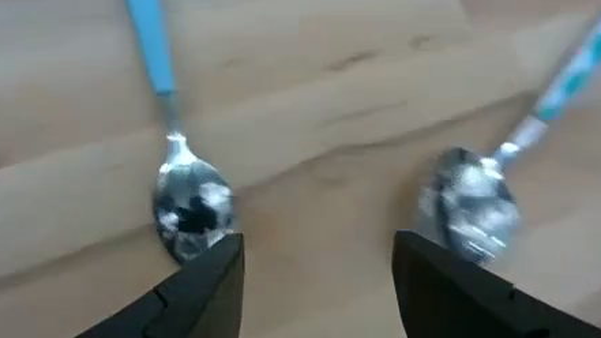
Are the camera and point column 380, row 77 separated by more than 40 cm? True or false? false
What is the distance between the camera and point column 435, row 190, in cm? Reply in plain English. About 17.3 cm.
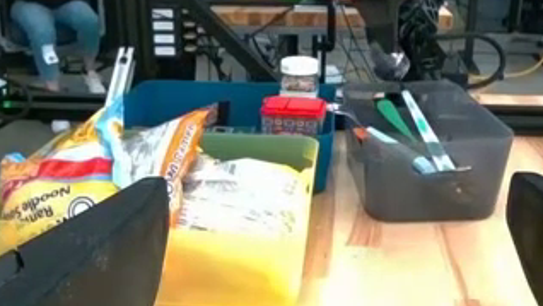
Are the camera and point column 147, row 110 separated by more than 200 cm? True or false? false
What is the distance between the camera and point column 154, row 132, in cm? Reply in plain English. About 40.9 cm.
